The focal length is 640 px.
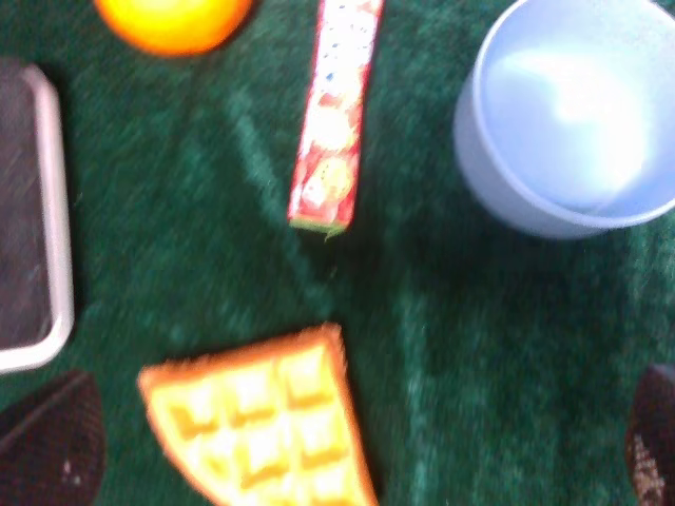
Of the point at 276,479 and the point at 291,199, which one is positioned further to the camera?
the point at 291,199

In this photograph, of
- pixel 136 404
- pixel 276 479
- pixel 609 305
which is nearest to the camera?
pixel 276 479

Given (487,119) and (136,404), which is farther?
(487,119)

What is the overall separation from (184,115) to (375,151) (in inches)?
3.84

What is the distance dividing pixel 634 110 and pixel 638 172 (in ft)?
0.106

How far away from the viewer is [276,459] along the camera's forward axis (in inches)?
10.43

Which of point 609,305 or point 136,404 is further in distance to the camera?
point 609,305

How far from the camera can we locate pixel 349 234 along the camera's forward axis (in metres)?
0.318

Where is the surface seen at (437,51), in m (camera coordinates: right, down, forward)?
(0.053, -0.105, 0.341)

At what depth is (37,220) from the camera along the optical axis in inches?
11.19

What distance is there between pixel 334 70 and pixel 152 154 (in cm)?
9.9

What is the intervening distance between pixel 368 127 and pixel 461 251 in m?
0.079

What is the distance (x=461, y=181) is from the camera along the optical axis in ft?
1.080

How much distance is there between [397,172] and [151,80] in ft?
0.429

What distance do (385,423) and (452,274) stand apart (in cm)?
7.9

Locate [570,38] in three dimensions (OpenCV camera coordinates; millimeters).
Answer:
(119, -108, 330)

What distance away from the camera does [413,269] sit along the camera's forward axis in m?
0.318

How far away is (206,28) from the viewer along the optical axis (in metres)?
0.303

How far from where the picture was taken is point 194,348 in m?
0.300

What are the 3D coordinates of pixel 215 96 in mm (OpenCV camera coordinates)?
(-61, -77, 324)

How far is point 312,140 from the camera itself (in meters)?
0.314

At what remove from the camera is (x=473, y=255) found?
1.058 feet

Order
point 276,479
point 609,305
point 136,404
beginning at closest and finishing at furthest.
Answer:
point 276,479 < point 136,404 < point 609,305
